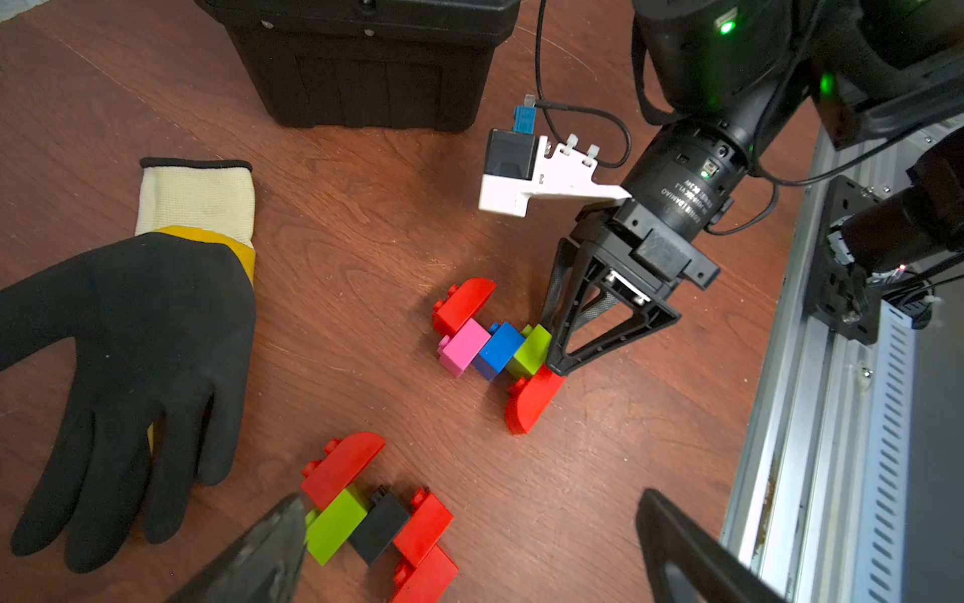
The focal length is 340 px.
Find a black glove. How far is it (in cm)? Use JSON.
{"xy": [152, 300], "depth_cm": 22.3}
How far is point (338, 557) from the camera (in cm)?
20.8
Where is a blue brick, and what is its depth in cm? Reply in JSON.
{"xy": [506, 340], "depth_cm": 24.0}
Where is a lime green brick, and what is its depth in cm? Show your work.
Position in the image: (527, 361)
Opposite edges: (519, 378), (542, 326)
Apparent size = √((542 - 519)² + (378 - 326)²) = 57 px
Real size ≈ 3.9 cm
Depth = focal length · real size / apparent size = 340 · 3.9 / 57 = 23.3 cm
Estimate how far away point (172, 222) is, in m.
0.246
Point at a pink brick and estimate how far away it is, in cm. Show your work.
Position in the image: (460, 348)
Opposite edges: (443, 366), (480, 325)
Apparent size = √((480 - 443)² + (366 - 325)²) = 55 px
Real size ≈ 3.8 cm
Depth = focal length · real size / apparent size = 340 · 3.8 / 55 = 23.5 cm
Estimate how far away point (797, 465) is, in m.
0.281
